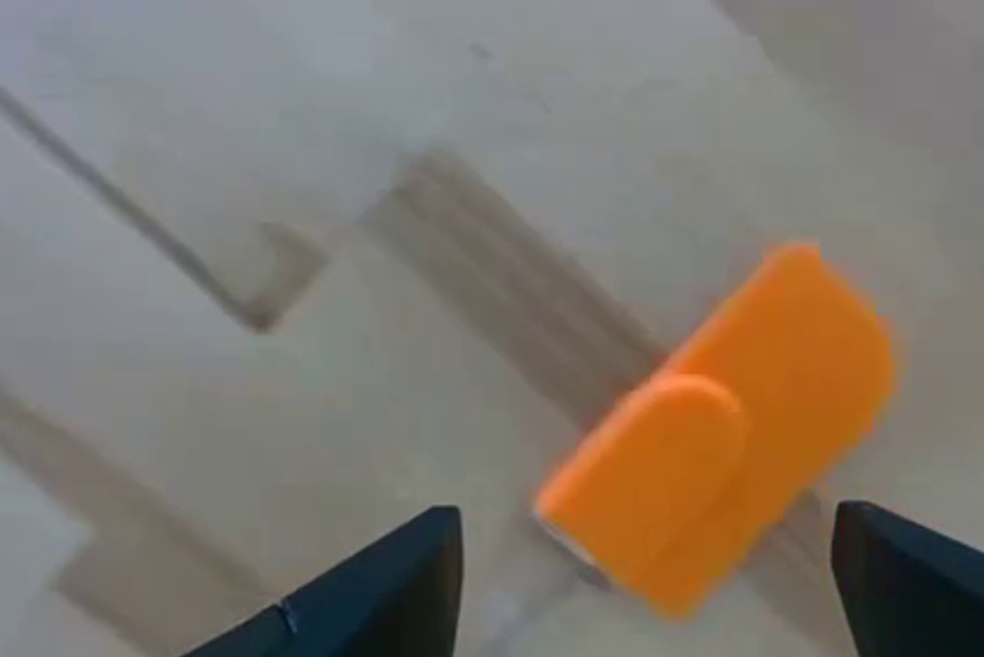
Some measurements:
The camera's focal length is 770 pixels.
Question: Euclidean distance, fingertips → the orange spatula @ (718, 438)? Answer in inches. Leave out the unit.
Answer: 0.9

